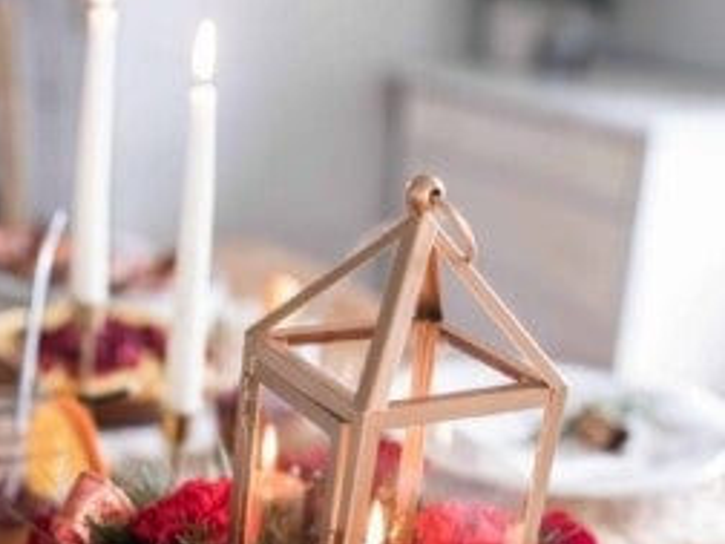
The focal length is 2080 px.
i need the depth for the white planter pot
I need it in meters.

approx. 2.87 metres

